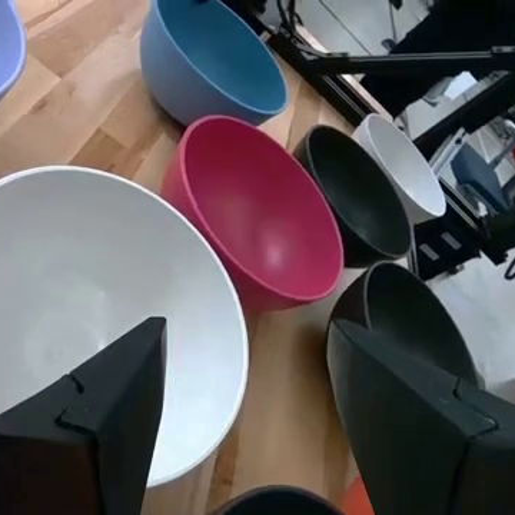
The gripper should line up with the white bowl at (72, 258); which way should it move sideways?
left

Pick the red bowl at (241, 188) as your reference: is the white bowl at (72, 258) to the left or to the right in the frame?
left

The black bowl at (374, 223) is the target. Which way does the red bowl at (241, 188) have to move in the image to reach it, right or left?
right

